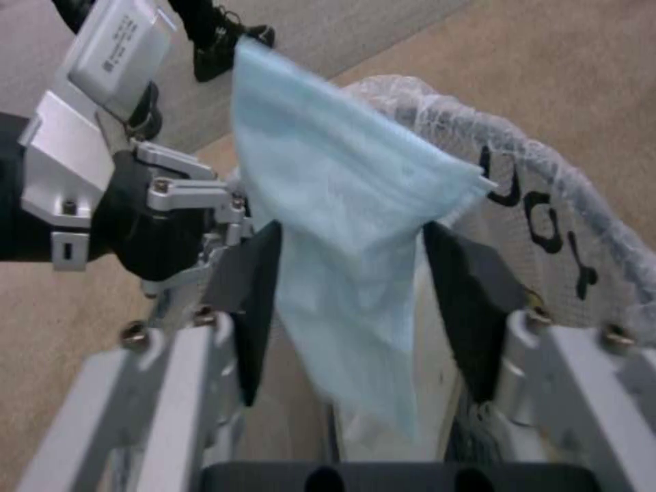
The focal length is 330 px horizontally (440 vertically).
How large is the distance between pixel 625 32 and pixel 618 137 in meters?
0.279

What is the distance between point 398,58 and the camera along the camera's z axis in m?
0.880

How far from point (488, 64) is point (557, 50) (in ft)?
0.486

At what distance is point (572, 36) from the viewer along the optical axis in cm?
75.0

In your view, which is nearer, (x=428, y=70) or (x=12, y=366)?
(x=12, y=366)

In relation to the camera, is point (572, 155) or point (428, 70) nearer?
point (572, 155)

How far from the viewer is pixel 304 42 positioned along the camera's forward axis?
1058 millimetres

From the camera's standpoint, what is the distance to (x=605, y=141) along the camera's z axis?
0.586 meters

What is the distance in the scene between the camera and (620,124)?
1.953 ft

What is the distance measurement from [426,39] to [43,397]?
1.044 meters

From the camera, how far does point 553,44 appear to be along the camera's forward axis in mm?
753

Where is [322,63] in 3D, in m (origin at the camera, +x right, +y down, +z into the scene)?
(-0.018, -0.401, 0.963)

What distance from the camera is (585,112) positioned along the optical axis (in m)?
0.630

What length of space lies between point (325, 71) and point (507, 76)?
0.466 m

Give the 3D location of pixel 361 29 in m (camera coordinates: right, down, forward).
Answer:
(0.103, -0.505, 1.015)

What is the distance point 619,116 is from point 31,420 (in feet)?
3.716

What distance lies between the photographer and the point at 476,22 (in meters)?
0.876

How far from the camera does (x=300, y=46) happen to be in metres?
1.054

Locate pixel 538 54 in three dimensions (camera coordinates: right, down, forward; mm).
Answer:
(487, -332, 750)

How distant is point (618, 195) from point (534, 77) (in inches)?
11.26
